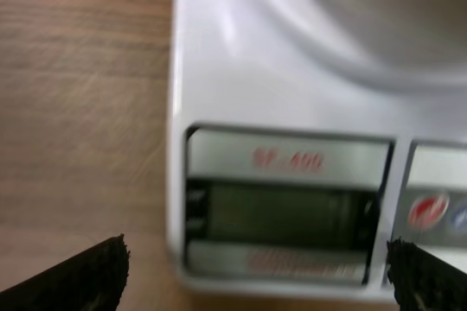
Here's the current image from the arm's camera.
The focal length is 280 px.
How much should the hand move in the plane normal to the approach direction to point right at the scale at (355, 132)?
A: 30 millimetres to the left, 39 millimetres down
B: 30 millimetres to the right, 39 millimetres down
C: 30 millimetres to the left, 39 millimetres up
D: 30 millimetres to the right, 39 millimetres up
D
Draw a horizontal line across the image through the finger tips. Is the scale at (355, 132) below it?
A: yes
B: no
B
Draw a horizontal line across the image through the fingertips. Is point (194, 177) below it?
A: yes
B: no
B
